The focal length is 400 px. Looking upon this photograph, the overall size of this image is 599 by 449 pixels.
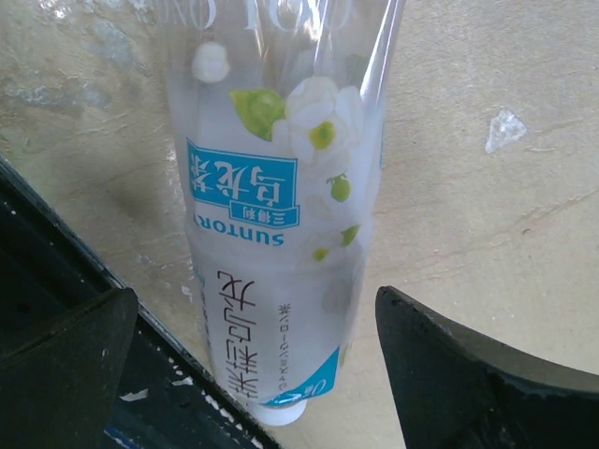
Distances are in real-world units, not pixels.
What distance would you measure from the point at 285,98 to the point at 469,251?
0.481ft

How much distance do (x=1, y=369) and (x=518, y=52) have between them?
0.187 m

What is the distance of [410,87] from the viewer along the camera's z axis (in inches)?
6.22

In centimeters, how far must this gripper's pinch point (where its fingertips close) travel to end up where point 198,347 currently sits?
8.3

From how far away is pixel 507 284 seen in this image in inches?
8.47

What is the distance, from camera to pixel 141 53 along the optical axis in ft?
0.455

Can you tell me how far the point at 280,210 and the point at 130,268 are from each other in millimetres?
109

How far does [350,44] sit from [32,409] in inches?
4.07

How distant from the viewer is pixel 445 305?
217 millimetres

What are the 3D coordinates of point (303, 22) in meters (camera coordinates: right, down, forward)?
(0.001, -0.041, 0.082)

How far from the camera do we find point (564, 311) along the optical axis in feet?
0.757

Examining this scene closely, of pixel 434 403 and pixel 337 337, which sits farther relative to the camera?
pixel 337 337

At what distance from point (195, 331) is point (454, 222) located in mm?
138

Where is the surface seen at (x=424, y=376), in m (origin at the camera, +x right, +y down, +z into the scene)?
(0.031, 0.038, 0.103)

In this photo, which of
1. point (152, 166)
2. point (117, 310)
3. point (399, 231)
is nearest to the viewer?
point (117, 310)

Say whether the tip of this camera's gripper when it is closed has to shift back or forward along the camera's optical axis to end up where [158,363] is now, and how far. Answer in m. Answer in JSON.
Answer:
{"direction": "forward", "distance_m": 0.059}

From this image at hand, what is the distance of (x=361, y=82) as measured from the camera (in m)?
0.095

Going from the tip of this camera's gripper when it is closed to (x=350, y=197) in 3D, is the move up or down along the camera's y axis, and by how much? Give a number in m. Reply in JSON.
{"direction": "up", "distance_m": 0.033}

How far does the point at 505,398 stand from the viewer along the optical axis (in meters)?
0.069

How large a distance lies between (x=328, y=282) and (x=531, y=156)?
4.63 inches

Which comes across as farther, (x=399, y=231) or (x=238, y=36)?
(x=399, y=231)

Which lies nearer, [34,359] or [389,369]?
[34,359]

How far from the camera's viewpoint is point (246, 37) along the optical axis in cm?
8.2

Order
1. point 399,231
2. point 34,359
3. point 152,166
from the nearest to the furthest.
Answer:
point 34,359
point 152,166
point 399,231

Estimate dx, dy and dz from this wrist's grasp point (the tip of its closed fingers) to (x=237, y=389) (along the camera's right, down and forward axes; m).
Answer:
(-0.007, 0.037, 0.002)

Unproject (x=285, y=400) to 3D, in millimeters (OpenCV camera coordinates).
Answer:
(-5, 66, 149)

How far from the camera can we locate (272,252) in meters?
0.110
